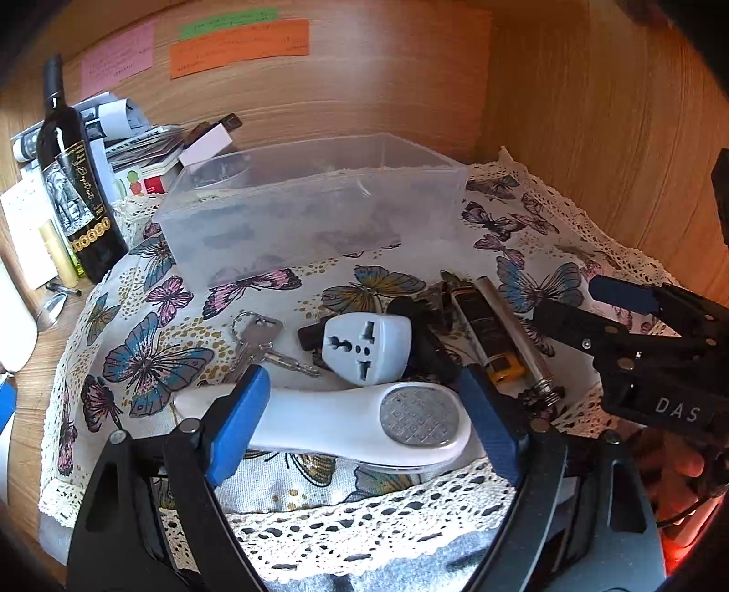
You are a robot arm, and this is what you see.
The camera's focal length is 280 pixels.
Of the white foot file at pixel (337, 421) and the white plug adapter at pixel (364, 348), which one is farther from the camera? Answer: white plug adapter
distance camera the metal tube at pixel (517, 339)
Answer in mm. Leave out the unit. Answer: 160
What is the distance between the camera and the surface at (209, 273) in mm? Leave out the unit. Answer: 194
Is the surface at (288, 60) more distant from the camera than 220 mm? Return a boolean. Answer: True
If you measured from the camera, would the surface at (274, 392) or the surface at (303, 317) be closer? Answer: surface at (274, 392)
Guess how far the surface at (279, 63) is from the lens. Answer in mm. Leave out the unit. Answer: 283
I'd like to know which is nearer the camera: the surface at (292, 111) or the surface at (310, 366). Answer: surface at (310, 366)
